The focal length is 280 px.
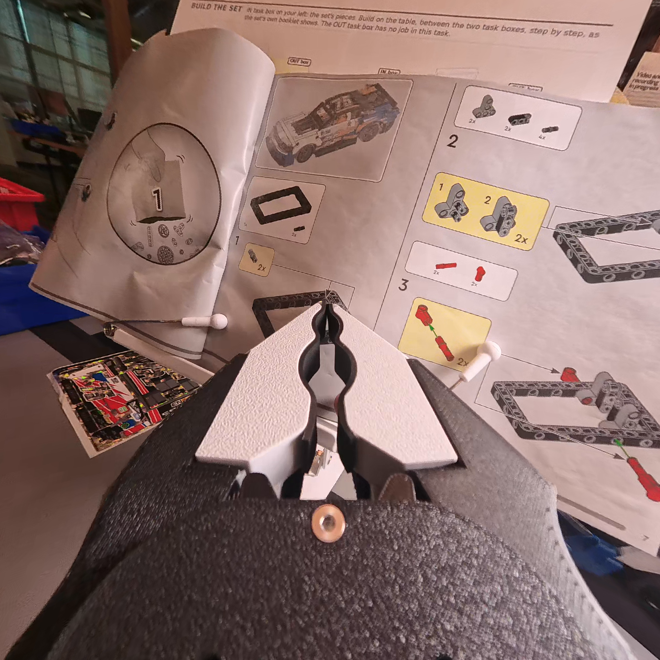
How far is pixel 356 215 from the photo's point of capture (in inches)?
6.05

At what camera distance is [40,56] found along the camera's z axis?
4775 millimetres

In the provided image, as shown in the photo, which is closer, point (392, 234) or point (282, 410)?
point (282, 410)

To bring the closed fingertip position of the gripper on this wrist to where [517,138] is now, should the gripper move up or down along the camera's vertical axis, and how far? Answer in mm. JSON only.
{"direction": "up", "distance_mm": 80}

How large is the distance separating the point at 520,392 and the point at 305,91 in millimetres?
209

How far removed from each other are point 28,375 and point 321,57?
0.473 metres

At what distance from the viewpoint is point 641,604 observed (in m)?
0.228

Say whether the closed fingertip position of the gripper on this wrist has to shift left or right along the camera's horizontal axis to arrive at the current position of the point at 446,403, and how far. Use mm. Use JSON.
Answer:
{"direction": "right", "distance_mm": 33}

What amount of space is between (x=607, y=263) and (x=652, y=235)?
0.76 inches

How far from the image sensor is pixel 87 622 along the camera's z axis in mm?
39

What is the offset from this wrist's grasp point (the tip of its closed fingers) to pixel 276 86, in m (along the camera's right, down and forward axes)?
(-0.033, -0.137, 0.020)

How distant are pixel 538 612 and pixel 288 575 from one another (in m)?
0.037

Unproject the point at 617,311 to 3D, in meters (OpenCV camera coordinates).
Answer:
(0.134, -0.009, 0.130)

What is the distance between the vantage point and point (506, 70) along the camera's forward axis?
0.144 meters

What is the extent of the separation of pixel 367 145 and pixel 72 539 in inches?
14.05

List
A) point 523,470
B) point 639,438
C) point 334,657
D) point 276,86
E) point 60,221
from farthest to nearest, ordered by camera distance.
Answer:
point 60,221, point 276,86, point 639,438, point 523,470, point 334,657

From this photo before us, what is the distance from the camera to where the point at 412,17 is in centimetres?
15.7

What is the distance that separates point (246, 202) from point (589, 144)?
18.2 cm

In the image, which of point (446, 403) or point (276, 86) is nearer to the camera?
point (446, 403)

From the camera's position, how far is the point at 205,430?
0.070 meters

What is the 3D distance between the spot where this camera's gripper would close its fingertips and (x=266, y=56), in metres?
0.152

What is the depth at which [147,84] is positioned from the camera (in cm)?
17.9

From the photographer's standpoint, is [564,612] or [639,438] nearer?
[564,612]

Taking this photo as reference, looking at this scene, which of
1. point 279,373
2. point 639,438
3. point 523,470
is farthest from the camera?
point 639,438

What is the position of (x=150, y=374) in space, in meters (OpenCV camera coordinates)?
(-0.254, 0.063, 0.392)

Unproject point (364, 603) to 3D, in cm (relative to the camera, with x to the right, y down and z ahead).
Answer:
(0.5, 4.0, 4.1)

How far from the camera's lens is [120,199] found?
18.5cm
